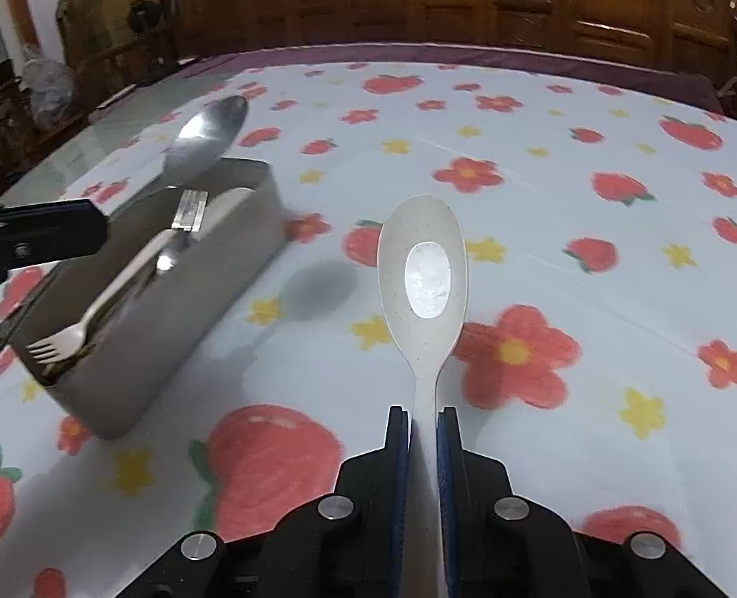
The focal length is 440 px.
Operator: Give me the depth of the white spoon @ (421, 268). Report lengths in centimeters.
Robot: ~15.8 centimeters
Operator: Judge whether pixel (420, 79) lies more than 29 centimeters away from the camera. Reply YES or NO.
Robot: YES
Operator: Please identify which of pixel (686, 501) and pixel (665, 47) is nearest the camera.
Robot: pixel (686, 501)
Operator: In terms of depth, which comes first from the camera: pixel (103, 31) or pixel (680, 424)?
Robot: pixel (680, 424)
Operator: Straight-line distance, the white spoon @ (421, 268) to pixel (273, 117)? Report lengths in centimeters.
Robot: ~45.1 centimeters
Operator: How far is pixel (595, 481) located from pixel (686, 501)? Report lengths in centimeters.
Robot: ~4.6 centimeters
